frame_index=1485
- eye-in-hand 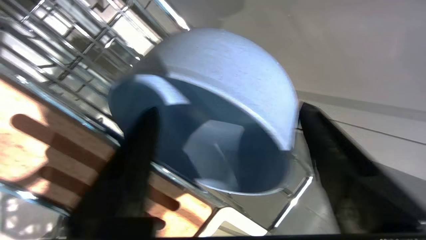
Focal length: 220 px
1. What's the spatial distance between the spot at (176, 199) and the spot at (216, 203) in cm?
Estimated: 3.3 centimeters.
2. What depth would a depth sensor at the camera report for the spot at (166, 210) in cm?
The spot at (166, 210) sits about 15.9 centimeters away.
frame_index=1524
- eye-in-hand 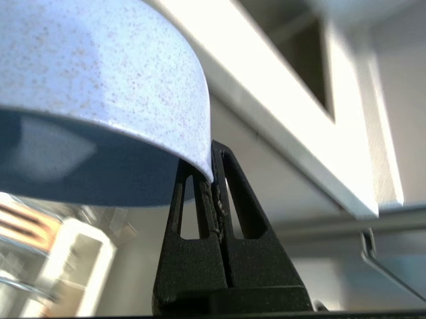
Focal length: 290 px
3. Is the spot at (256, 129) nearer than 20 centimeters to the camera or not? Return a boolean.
false
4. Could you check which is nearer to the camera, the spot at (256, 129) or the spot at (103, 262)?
It looks like the spot at (256, 129) is nearer.
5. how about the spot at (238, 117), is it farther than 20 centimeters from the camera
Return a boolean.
true
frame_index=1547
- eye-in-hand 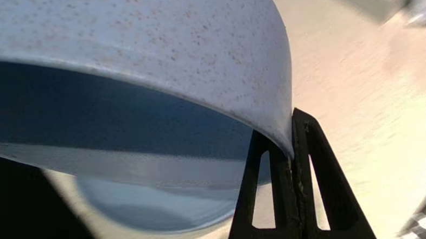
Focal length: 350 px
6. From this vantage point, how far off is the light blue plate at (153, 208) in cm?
Somewhere near 29.8 centimeters.
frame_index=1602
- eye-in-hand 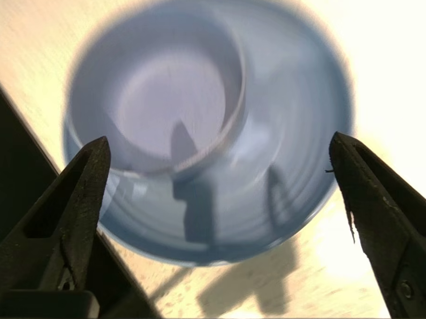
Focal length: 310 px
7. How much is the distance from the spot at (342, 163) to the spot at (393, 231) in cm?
Roughly 3.2 centimeters in a straight line.
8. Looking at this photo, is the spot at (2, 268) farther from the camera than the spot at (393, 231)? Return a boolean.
false
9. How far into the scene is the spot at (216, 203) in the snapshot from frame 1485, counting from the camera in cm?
17.0 centimeters, roughly.
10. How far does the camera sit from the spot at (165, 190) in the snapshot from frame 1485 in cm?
Approximately 15.5 centimeters.
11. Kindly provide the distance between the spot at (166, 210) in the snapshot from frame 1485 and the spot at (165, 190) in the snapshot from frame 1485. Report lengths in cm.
It's about 1.6 centimeters.
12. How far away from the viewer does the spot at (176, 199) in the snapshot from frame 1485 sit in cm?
The depth is 15.9 centimeters.
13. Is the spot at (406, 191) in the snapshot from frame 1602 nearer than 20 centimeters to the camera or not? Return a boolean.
true
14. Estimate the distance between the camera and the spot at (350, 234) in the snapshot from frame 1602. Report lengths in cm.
It's roughly 19.0 centimeters from the lens.
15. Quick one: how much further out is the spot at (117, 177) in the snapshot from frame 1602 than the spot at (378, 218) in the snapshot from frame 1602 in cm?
Around 13.1 centimeters deeper.
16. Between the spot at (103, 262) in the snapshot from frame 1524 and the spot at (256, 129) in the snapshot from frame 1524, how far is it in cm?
Around 32.4 centimeters, point to point.
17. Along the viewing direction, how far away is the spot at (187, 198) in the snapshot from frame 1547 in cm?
About 29.9 centimeters from the camera.
